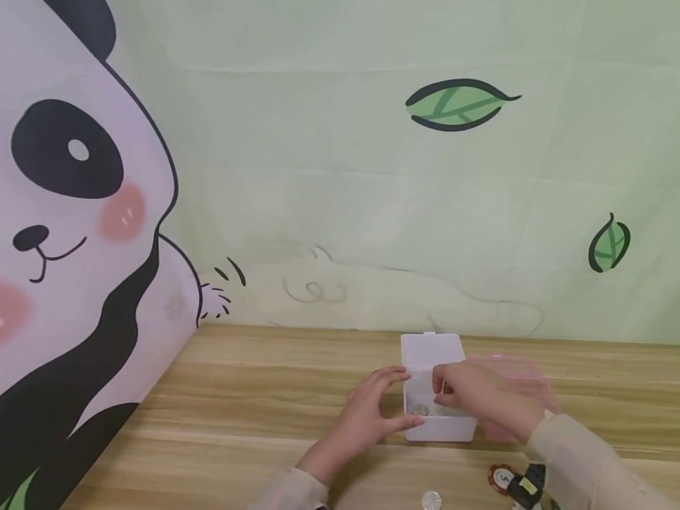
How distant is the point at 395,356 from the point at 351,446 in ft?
0.77

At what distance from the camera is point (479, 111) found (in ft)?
1.48

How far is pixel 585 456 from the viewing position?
315 millimetres

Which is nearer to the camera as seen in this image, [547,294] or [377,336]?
[547,294]

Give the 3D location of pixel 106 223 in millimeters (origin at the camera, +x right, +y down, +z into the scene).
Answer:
(-283, -42, 480)

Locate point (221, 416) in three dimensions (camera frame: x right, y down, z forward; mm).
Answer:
(-173, 266, 565)

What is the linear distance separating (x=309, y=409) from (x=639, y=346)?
1.976 ft

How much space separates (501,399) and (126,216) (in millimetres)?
527

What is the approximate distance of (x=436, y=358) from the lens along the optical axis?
1.846 ft

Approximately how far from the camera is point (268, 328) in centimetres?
73.1

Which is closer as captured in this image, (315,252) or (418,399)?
(418,399)

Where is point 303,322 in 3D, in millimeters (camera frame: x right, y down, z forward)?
(-68, 145, 714)

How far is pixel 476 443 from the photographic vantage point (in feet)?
1.58

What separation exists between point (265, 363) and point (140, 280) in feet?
0.81

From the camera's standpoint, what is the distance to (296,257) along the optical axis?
62.6 cm

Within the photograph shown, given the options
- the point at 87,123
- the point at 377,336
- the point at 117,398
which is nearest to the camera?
the point at 87,123

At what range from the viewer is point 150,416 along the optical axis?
22.92 inches

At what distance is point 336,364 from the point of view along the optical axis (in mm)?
637

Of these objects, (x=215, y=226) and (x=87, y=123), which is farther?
(x=215, y=226)

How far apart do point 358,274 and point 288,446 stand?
29.8cm

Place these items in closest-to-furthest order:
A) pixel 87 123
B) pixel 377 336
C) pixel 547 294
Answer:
pixel 87 123 → pixel 547 294 → pixel 377 336

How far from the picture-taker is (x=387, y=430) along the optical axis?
44.7 cm

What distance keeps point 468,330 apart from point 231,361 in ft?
1.42
